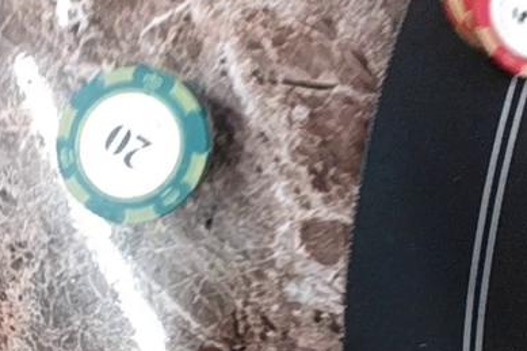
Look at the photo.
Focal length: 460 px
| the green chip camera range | 4 inches |
